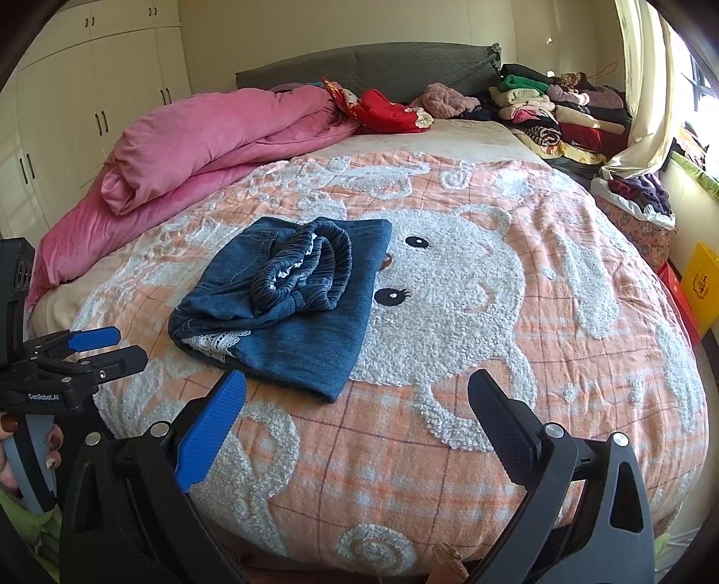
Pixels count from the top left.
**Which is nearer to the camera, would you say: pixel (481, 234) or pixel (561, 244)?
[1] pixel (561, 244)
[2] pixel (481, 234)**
1

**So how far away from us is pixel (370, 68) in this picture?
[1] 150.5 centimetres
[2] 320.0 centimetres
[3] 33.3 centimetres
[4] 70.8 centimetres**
1

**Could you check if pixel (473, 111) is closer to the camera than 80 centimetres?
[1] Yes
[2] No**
2

